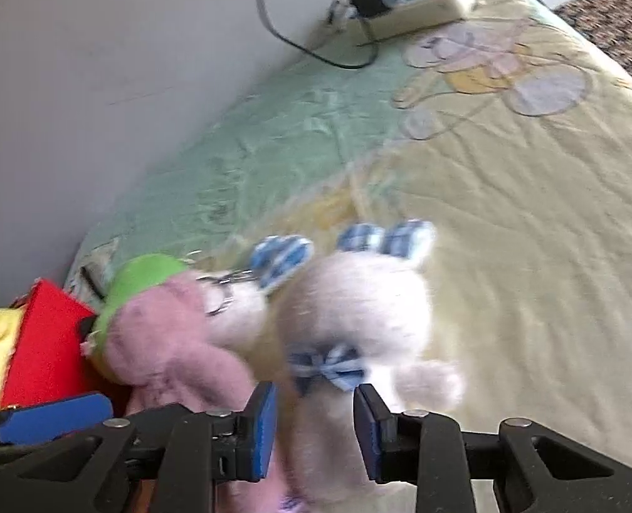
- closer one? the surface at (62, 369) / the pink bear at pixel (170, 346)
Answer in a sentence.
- Of the surface at (62, 369) and the pink bear at pixel (170, 346), the lower depth value goes to the pink bear at pixel (170, 346).
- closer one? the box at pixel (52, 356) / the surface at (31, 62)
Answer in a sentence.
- Of the box at pixel (52, 356) and the surface at (31, 62), the lower depth value goes to the box at pixel (52, 356).
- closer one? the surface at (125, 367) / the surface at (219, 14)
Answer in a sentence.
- Of the surface at (125, 367) and the surface at (219, 14), the lower depth value goes to the surface at (125, 367).
